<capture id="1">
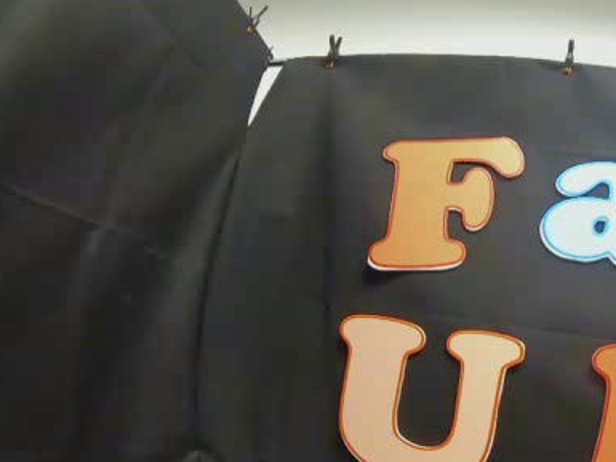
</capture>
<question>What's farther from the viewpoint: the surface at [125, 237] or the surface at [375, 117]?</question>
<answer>The surface at [375, 117].</answer>
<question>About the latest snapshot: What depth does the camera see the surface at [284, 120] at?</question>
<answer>About 1.12 m.</answer>
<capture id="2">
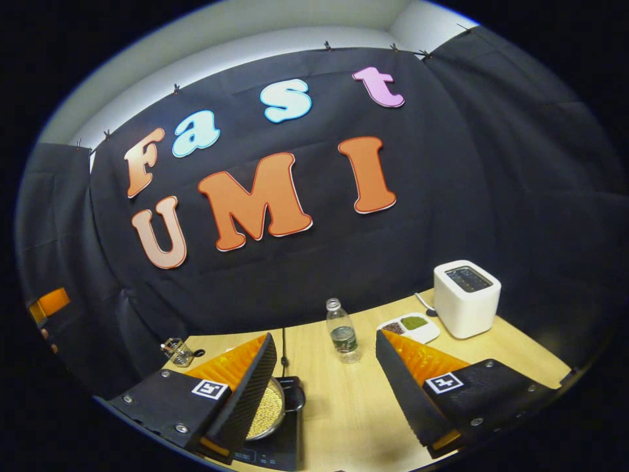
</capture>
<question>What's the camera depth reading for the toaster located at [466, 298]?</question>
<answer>About 0.34 m.</answer>
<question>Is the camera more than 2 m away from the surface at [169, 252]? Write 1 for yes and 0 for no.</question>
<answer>0</answer>
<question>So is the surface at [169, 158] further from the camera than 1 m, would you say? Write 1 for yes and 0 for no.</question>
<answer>0</answer>
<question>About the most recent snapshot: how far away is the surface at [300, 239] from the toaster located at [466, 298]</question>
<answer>About 0.53 m.</answer>
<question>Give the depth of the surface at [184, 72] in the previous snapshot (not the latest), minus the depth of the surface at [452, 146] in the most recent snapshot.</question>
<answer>0.31 m.</answer>
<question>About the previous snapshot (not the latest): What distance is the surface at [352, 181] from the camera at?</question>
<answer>About 1.02 m.</answer>
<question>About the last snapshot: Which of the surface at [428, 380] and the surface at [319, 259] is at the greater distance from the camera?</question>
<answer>The surface at [319, 259].</answer>
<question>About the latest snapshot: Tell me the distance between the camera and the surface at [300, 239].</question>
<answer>About 0.69 m.</answer>
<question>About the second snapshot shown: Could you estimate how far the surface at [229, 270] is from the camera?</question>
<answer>About 0.69 m.</answer>
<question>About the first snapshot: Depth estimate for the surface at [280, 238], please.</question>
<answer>About 1.00 m.</answer>
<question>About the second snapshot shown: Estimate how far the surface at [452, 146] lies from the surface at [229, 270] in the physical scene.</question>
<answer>About 1.01 m.</answer>
